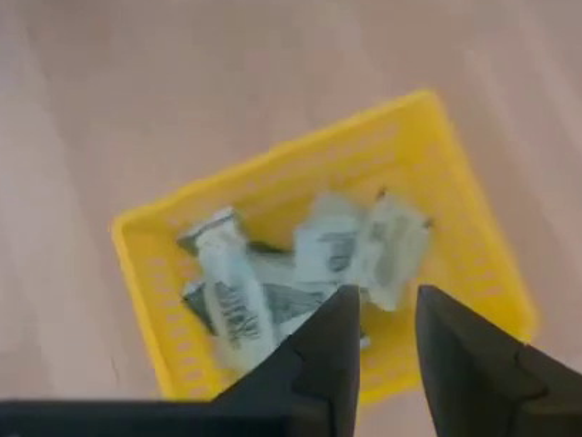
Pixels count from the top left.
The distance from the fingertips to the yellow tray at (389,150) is 134 millimeters.
